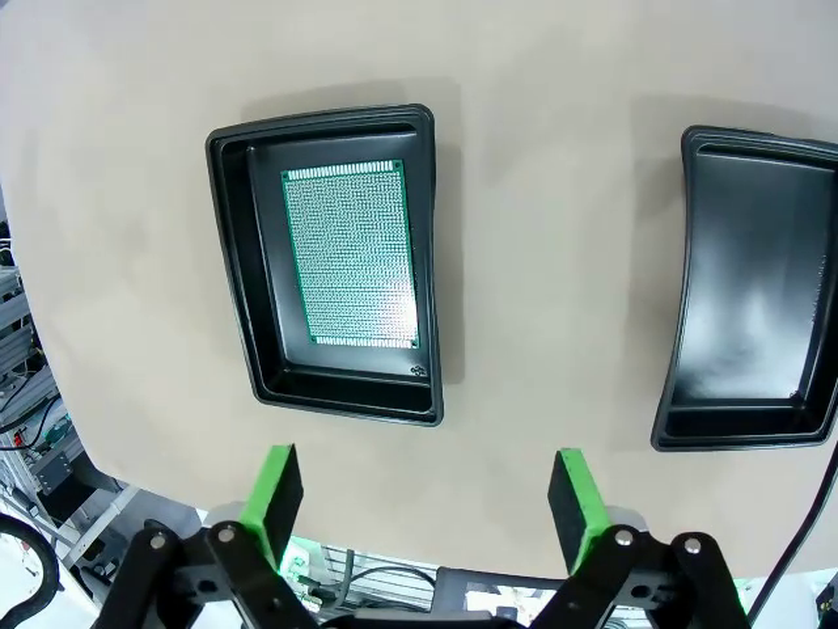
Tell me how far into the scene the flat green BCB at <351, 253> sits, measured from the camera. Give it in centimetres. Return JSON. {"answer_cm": 28.7}
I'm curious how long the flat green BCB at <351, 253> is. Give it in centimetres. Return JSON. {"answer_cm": 12.0}
